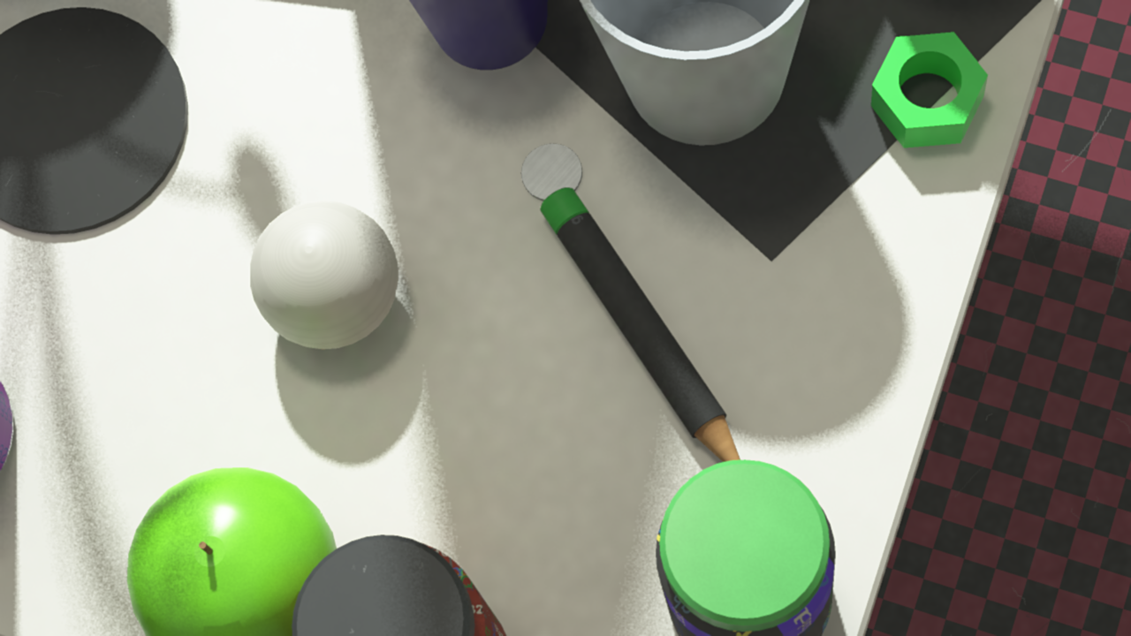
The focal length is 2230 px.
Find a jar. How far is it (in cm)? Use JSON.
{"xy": [746, 554], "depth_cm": 73.5}
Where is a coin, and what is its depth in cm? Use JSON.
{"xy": [550, 170], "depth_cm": 88.7}
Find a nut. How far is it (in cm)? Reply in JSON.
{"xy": [937, 61], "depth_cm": 87.3}
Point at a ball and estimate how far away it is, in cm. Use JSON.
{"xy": [323, 275], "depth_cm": 82.6}
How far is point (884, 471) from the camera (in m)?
0.838
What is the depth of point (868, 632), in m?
1.446
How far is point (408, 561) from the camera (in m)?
0.738
